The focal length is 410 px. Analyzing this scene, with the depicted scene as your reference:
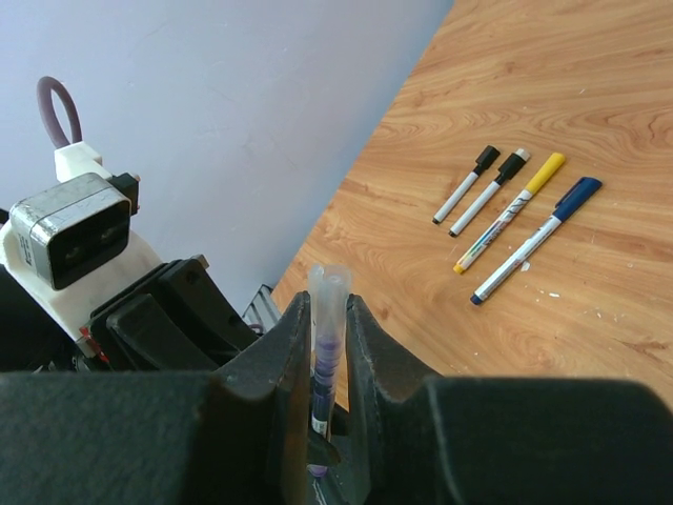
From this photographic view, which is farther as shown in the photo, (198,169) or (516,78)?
(198,169)

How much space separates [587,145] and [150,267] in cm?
36.5

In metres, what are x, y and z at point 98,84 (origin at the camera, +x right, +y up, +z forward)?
(-0.384, 0.269, 0.660)

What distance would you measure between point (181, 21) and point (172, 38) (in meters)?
0.03

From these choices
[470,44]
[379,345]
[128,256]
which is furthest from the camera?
[470,44]

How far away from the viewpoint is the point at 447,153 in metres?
0.54

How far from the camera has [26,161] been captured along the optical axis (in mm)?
653

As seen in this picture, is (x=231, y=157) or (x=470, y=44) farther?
(x=231, y=157)

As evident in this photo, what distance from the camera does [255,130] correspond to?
0.76 meters

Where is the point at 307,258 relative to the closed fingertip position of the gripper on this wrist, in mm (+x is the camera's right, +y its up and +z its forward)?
(-40, 5, 585)

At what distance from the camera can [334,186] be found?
2.758 feet

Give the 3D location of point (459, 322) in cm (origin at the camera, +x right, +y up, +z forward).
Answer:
(11.5, -6.7, 37.6)

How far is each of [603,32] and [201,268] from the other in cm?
45.9

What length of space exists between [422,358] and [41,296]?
0.31m

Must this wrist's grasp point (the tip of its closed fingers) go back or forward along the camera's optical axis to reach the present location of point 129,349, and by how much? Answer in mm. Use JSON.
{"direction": "forward", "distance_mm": 41}

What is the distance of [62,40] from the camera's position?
630 millimetres

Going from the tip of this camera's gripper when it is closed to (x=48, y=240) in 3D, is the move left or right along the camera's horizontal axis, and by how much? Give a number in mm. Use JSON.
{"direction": "left", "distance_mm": 106}

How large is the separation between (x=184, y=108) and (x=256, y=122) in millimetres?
126

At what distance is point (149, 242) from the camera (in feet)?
2.45

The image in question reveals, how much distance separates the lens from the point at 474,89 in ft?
1.84

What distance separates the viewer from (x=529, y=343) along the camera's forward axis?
31.0 cm

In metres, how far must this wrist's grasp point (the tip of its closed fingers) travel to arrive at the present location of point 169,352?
0.09

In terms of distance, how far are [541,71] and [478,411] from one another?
20.92 inches

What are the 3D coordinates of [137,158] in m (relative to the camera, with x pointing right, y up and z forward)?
(-0.341, 0.159, 0.706)

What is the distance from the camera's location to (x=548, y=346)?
0.973 ft

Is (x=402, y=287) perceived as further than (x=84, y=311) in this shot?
Yes

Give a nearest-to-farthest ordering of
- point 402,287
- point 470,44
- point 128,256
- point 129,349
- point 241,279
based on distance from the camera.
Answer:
point 129,349, point 128,256, point 402,287, point 470,44, point 241,279
